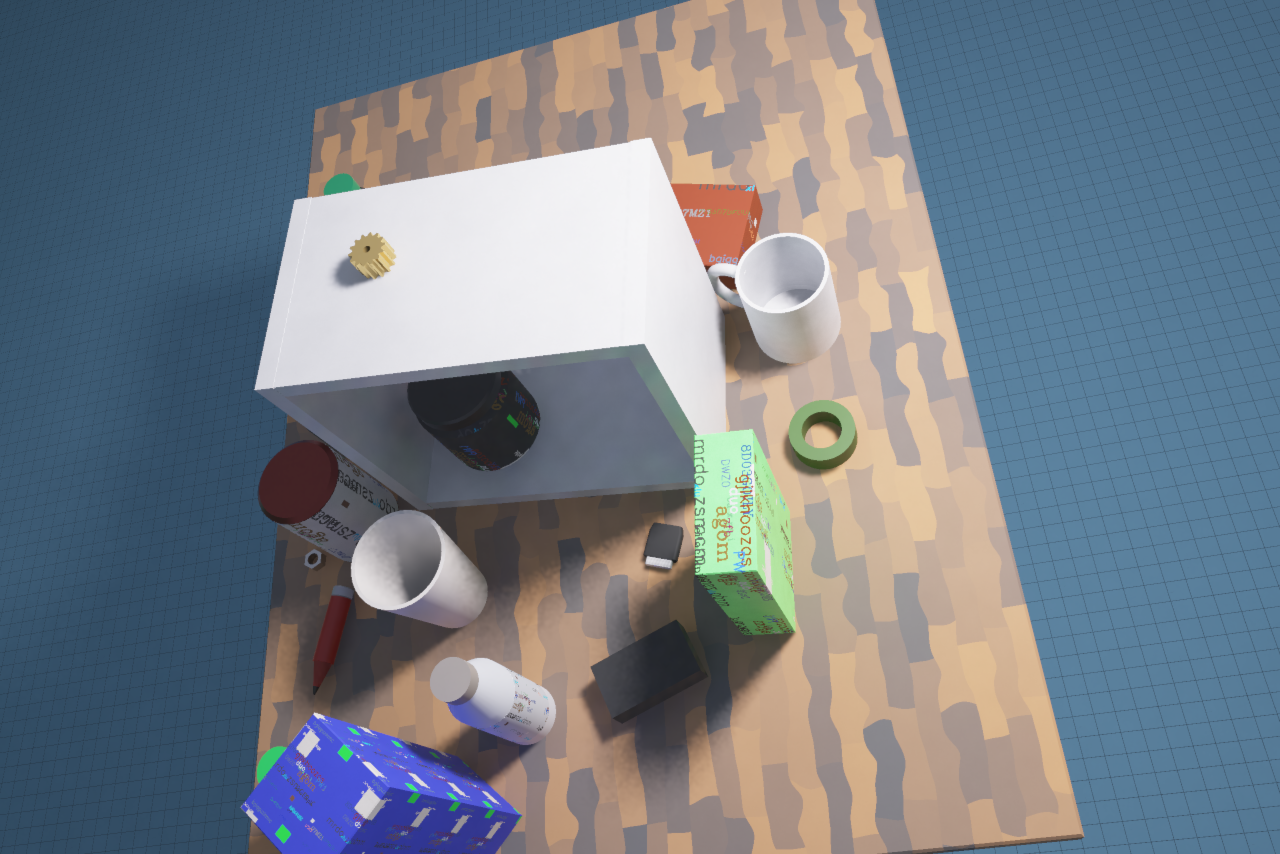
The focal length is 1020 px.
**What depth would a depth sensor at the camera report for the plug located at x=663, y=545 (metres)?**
It's about 0.825 m away.

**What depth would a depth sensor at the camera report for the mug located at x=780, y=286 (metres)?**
It's about 0.889 m away.

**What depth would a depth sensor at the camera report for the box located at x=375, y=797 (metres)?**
It's about 0.597 m away.

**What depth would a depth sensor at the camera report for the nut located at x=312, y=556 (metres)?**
It's about 0.922 m away.

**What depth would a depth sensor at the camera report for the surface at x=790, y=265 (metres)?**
It's about 0.863 m away.

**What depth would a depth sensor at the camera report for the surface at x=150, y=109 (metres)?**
It's about 2.674 m away.

